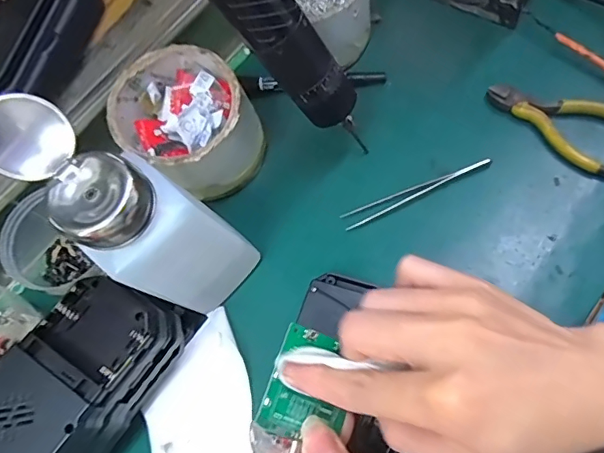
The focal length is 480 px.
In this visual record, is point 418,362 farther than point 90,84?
No

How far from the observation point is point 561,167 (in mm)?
303

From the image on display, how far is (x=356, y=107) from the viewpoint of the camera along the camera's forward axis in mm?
348

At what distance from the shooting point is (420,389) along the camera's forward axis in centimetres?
19.2

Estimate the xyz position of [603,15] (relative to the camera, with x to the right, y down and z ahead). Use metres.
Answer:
(0.217, -0.153, 0.322)

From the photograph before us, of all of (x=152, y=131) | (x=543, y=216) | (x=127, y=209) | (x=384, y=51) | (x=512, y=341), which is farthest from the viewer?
(x=384, y=51)

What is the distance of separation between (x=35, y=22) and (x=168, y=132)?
0.097 m

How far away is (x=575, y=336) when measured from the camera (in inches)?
8.47

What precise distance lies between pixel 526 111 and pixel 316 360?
22.0 cm

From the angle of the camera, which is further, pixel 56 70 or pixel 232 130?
pixel 56 70

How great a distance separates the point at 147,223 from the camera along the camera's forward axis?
239 millimetres

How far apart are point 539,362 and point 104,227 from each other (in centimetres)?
19.8

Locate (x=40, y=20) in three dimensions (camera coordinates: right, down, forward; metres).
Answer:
(-0.153, -0.123, 0.330)

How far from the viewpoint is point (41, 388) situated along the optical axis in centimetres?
24.9

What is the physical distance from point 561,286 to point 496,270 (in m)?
0.041

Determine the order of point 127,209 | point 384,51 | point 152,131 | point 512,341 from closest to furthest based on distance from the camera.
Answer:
point 512,341
point 127,209
point 152,131
point 384,51

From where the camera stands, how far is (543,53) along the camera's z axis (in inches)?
13.26

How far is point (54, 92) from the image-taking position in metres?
0.331

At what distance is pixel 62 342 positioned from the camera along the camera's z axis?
0.881 ft

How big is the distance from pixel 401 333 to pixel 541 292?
12.5 centimetres

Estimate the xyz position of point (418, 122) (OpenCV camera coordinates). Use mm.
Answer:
(84, -75, 338)

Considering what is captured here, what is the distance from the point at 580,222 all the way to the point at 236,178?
0.751 feet

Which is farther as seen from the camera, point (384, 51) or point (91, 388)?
point (384, 51)
